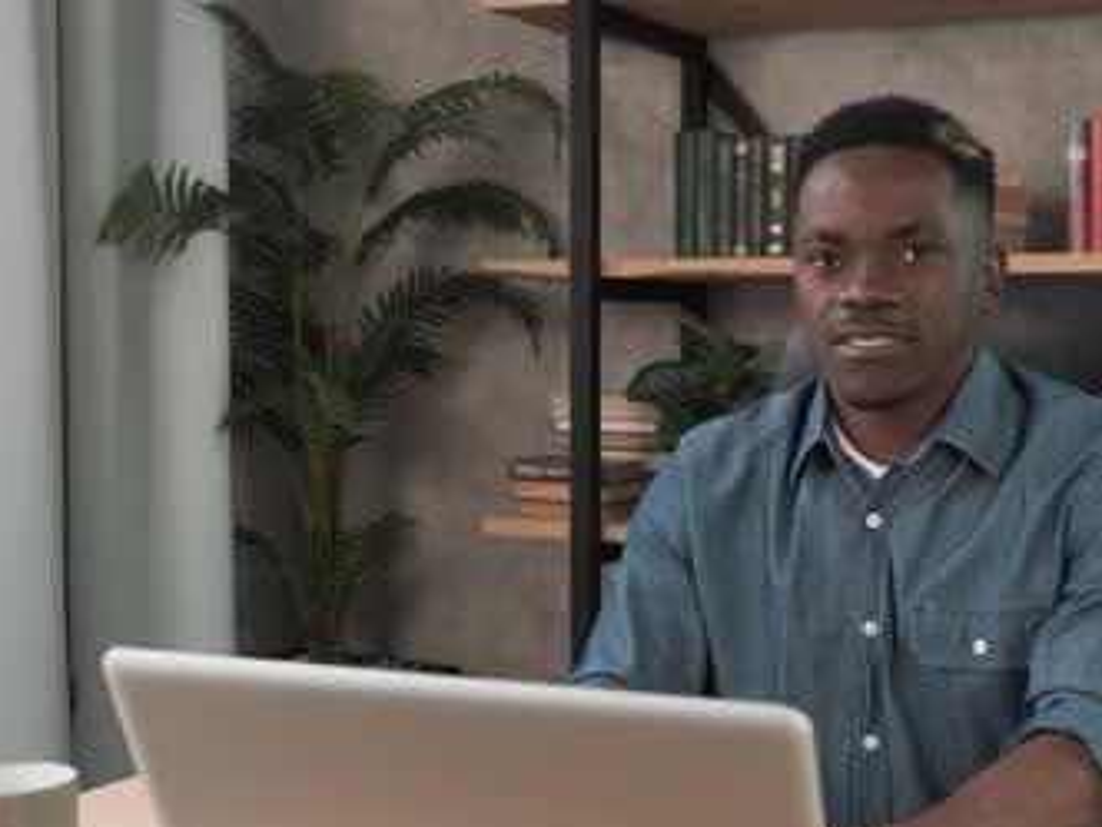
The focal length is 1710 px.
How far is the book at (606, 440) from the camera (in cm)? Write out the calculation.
Opposite edges: (552, 440), (657, 442)
Actual size ~ 16.9 cm
Size in pixels = sqrt((657 - 552)**2 + (442 - 440)**2) = 105 px
Distance from the camera = focal length * actual size / size in pixels = 1710 * 16.9 / 105 = 275.2 cm
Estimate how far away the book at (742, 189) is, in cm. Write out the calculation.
Opposite edges: (746, 137), (744, 257)
Actual size ~ 18.5 cm
Size in pixels = sqrt((746 - 744)**2 + (257 - 137)**2) = 120 px
Distance from the camera = focal length * actual size / size in pixels = 1710 * 18.5 / 120 = 263.6 cm
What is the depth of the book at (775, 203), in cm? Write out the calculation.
Opposite edges: (779, 136), (772, 257)
Actual size ~ 18.6 cm
Size in pixels = sqrt((779 - 772)**2 + (257 - 136)**2) = 121 px
Distance from the camera = focal length * actual size / size in pixels = 1710 * 18.6 / 121 = 262.9 cm
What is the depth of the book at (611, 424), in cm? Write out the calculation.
Opposite edges: (552, 423), (657, 425)
Actual size ~ 17.0 cm
Size in pixels = sqrt((657 - 552)**2 + (425 - 423)**2) = 105 px
Distance from the camera = focal length * actual size / size in pixels = 1710 * 17.0 / 105 = 276.9 cm
